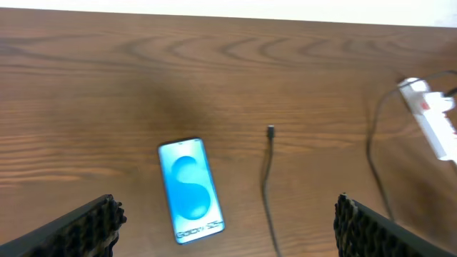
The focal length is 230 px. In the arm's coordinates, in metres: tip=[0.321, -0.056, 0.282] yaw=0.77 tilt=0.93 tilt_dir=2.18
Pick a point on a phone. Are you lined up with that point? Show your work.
Phone: pixel (197, 220)
Spot straight below the gripper: (188, 233)
Offset right in the picture ~ 0.011 m
Offset up in the picture ~ 0.019 m
Picture right, in the arm's axes = (cos(yaw), sin(yaw)) = (cos(0.77), sin(0.77)) = (0.718, 0.696)
Picture up, in the arm's axes = (-sin(yaw), cos(yaw)) = (-0.696, 0.718)
Move = offset right * picture right + offset up * picture up = 0.011 * (0.718, 0.696) + 0.019 * (-0.696, 0.718) = (-0.005, 0.021) m
Target = tip + move = (0.321, -0.056) + (-0.005, 0.021) = (0.316, -0.035) m
Length of the move = sqrt((-0.005)**2 + 0.021**2) = 0.022 m
Lined up (within 0.02 m)? 0.022 >= 0.02, so no
